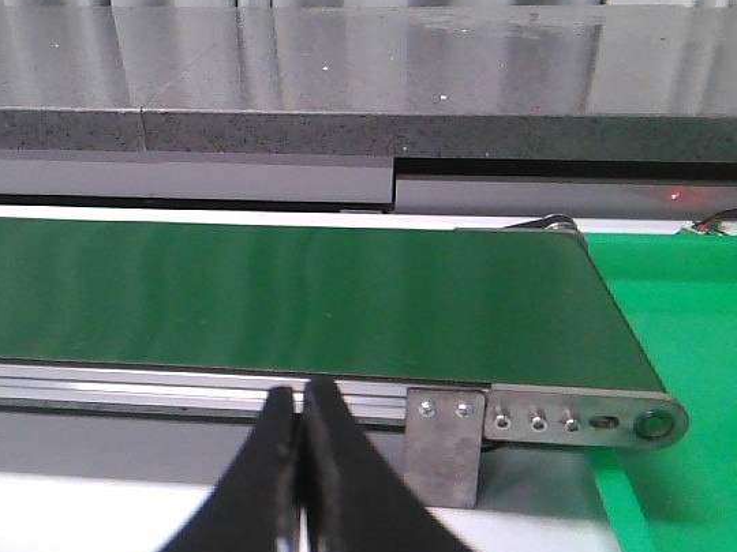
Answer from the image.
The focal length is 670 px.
how wide would u say the metal bracket is
Answer:
3.2 centimeters
Range to the metal bracket?
Answer:
28.7 centimeters
